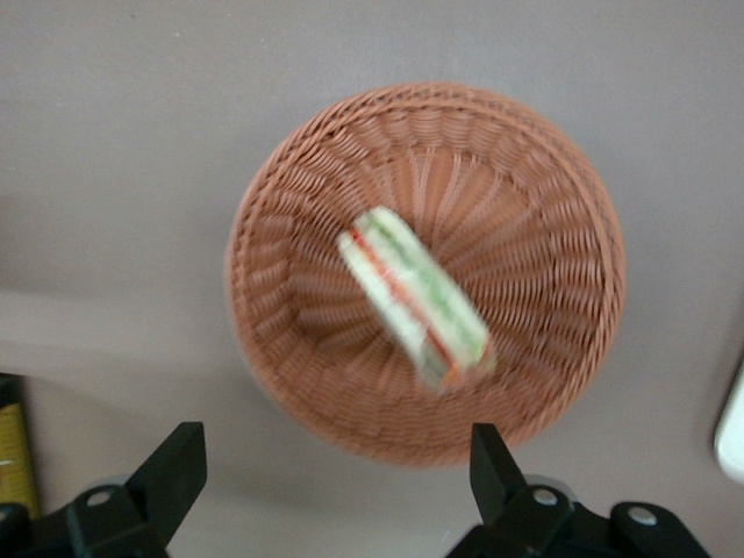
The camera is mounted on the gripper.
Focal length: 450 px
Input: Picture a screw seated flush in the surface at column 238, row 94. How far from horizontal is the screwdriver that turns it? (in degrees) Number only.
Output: 90
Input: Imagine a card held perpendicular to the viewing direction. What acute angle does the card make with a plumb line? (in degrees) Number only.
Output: 74
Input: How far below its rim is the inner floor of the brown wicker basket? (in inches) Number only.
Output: 1.9
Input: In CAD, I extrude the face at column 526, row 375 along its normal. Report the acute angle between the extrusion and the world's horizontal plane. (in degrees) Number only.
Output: 36
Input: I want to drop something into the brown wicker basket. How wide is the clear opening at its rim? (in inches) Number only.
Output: 10.8
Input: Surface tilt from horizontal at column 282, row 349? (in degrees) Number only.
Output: 64
